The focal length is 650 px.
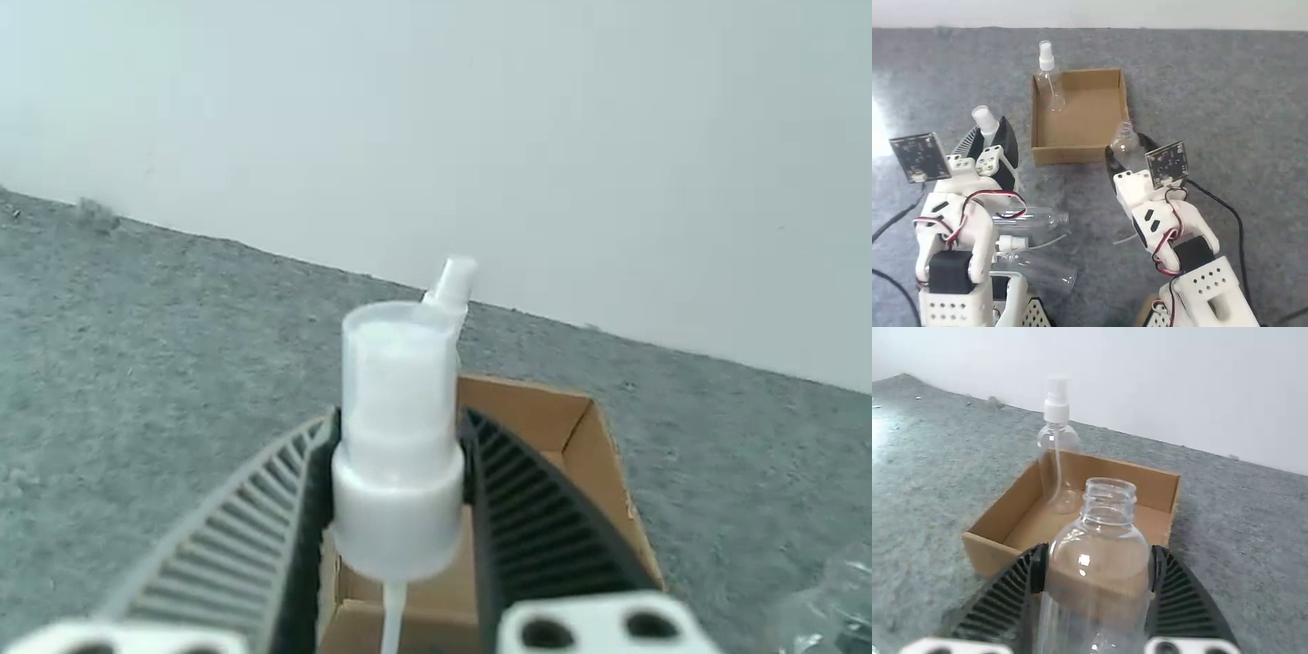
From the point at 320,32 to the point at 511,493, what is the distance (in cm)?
38.8

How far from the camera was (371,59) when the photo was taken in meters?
0.425

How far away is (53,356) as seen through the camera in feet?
1.229

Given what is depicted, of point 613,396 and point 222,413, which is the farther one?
point 613,396

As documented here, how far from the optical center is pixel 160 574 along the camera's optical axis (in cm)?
8.4

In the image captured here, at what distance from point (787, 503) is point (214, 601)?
0.475m

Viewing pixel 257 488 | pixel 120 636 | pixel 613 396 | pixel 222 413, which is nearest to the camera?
pixel 120 636

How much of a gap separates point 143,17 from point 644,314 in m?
0.431

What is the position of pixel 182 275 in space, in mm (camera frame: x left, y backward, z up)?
(180, -460, 36)

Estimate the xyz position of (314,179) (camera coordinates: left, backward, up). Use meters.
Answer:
(0.090, -0.479, 0.109)

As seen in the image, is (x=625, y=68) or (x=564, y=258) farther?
(x=564, y=258)

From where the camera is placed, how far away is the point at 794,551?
422 millimetres

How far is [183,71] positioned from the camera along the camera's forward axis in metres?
0.430

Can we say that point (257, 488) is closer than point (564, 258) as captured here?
Yes

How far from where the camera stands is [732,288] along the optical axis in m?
0.535

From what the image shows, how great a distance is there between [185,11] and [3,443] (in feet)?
0.908

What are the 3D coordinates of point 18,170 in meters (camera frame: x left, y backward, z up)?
(0.305, -0.473, 0.115)

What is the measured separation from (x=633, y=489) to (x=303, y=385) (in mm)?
225

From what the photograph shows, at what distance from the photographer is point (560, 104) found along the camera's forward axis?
44.3cm

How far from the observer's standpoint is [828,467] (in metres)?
0.502

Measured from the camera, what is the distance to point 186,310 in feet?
1.425

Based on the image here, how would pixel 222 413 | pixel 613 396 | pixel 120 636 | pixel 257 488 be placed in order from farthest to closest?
pixel 613 396, pixel 222 413, pixel 257 488, pixel 120 636

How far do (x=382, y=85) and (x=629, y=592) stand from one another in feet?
1.345
